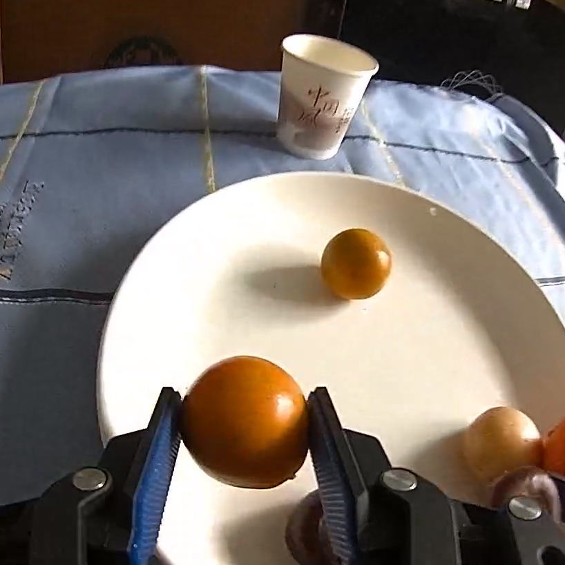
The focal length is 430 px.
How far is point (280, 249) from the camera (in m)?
0.239
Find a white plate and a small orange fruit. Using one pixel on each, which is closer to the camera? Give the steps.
White plate: at (387, 200), depth ≈ 25.4 cm
Small orange fruit: at (246, 421), depth ≈ 10.3 cm
Comparison: 10.3 < 25.4
Closer: small orange fruit
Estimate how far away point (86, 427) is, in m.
0.175
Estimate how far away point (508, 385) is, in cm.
21.1
